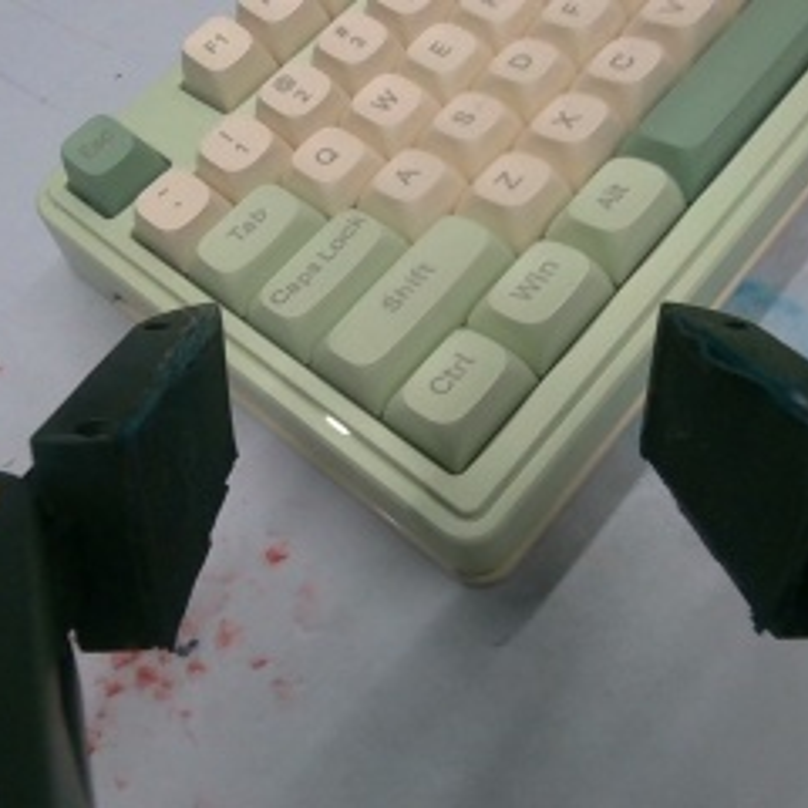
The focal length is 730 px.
- Judging by the image, how wide do you think the Ctrl key seen at [462, 395] is? I need it in centimetres.
- 2.2 cm.
- Is the keyboard seen at [439, 176] or is the Ctrl key seen at [462, 395] the farther one from the camera?
- The keyboard.
- Not the pixel distance, the real one: how far is the Ctrl key seen at [462, 395] from the keyboard seen at [439, 176]? I need it in centimetres.
- 5.0 cm.
